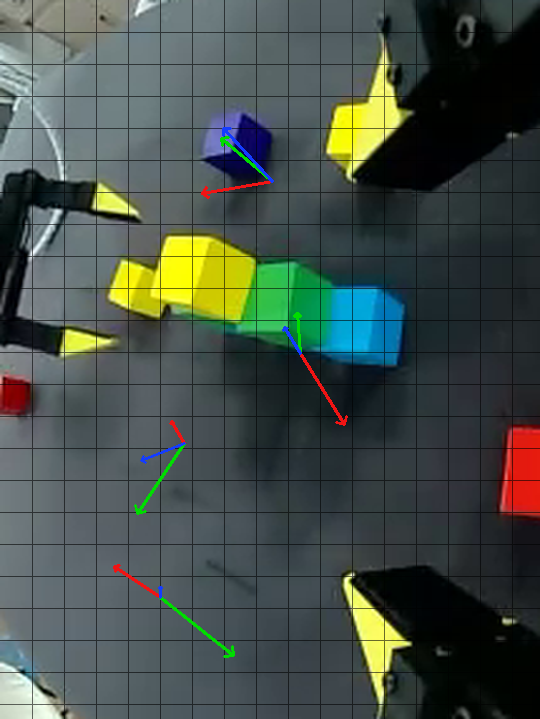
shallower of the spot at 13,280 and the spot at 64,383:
spot at 13,280
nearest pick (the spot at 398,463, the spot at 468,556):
spot at 468,556
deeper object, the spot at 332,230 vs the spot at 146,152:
spot at 146,152
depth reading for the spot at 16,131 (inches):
27.3
